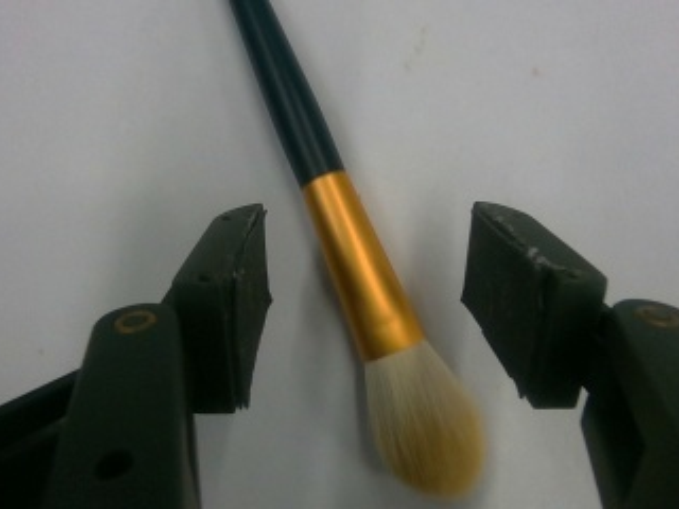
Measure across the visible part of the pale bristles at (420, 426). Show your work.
Actual span ≈ 2.5 cm
Opposite edges: (374, 445), (474, 405)
Span in the image = √((474 − 374)² + (445 − 405)²) = 108 px
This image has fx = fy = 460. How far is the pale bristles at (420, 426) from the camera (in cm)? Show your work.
Distance from the camera = focal length × actual span / span in the image = 460 × 2.5 / 108 = 10.6 cm
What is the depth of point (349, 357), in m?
0.118
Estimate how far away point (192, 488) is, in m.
0.048
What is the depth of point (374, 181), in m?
0.124
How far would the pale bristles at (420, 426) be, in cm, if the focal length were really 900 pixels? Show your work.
Distance from the camera = focal length × actual span / span in the image = 900 × 2.5 / 108 = 20.8 cm
